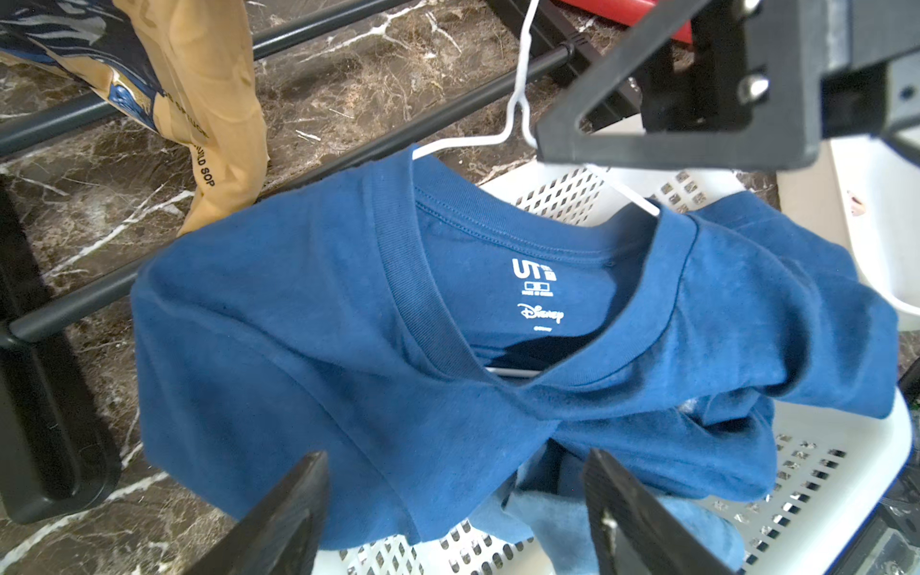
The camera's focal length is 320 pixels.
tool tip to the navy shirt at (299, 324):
96mm.
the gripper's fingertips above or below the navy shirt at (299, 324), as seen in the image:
Below.
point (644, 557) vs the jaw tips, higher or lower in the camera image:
Lower.
